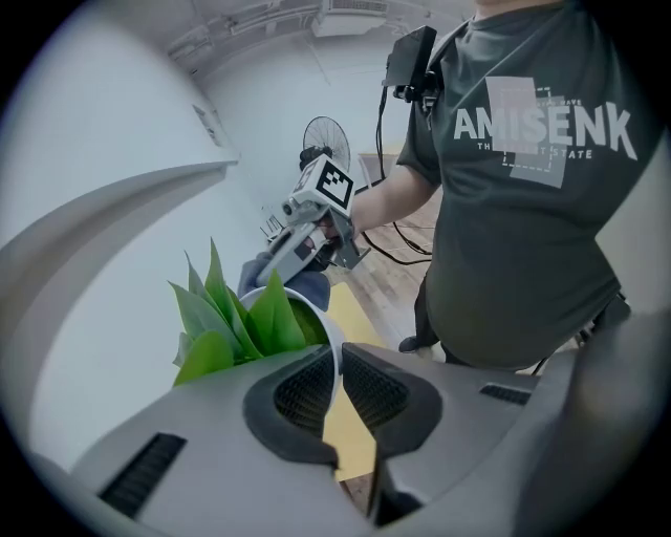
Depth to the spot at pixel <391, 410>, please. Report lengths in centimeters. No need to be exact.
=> About 6 centimeters.
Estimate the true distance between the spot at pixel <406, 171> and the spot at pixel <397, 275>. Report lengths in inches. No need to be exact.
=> About 49 inches.
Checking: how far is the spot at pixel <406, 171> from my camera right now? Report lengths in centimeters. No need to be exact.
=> About 27 centimeters.
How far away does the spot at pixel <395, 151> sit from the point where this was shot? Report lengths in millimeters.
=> About 1643 millimeters.
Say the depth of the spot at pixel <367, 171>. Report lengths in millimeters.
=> About 2343 millimeters.
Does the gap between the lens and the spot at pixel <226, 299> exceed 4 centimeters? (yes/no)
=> Yes.
